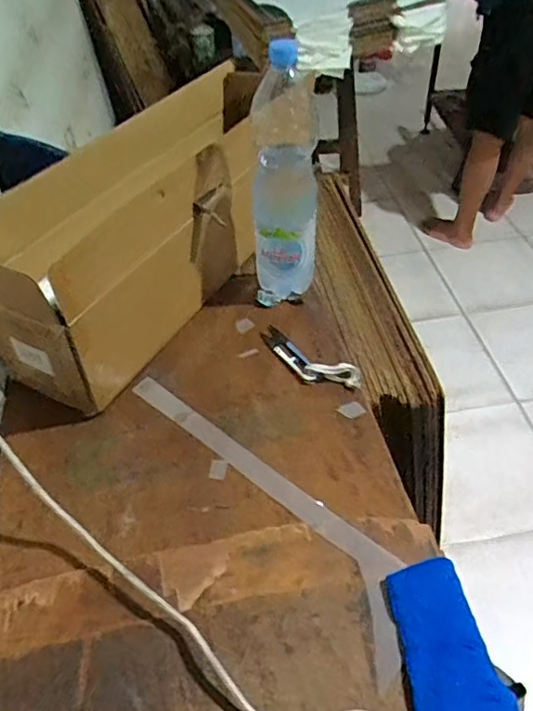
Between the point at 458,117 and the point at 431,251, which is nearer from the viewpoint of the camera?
the point at 431,251

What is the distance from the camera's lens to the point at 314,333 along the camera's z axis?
80.1cm

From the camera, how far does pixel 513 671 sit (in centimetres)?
121.1

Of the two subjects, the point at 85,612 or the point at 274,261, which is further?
the point at 274,261

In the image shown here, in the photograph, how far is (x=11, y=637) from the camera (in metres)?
0.544

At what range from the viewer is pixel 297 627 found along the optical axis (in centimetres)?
52.4

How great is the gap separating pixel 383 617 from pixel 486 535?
3.386ft

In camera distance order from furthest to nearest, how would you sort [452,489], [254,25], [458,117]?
1. [458,117]
2. [254,25]
3. [452,489]

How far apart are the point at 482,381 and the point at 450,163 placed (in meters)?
1.347

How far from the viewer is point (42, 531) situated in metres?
0.617

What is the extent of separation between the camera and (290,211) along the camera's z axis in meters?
0.752

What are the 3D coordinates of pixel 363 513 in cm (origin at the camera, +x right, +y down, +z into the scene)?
(10.3, 16.9, 60.2)

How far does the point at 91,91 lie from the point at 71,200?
7.177ft

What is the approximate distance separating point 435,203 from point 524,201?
361 mm

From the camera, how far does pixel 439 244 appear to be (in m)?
2.310

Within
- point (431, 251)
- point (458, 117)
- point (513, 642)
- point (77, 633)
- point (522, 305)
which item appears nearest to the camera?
point (77, 633)

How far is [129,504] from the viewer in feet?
2.064

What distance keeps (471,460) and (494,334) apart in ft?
1.647

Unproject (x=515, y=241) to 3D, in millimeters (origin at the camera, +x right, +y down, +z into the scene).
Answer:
(946, -431, 2143)

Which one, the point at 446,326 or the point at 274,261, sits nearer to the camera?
the point at 274,261

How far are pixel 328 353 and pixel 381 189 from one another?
6.541 ft

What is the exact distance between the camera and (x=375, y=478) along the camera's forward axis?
0.633 metres

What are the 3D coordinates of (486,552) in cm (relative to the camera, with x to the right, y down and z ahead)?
(54.2, 48.7, 139.5)
